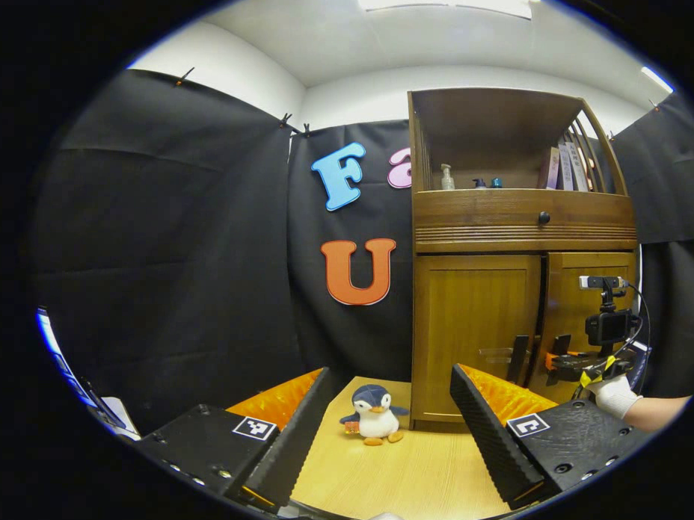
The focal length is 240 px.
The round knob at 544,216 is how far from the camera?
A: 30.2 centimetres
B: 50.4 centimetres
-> A: 30.2 centimetres
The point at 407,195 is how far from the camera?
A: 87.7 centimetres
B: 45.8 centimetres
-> A: 87.7 centimetres
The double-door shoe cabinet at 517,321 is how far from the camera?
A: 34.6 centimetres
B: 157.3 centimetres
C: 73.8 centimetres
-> A: 34.6 centimetres
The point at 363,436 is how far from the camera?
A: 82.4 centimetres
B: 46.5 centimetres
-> B: 46.5 centimetres
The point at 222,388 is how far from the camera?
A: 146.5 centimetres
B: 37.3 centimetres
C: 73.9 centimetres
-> C: 73.9 centimetres
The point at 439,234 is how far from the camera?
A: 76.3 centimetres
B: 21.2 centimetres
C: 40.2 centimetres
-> C: 40.2 centimetres
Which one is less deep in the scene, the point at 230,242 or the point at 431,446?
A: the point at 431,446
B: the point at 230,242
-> A: the point at 431,446
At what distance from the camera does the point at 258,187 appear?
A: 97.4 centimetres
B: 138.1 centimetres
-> A: 97.4 centimetres
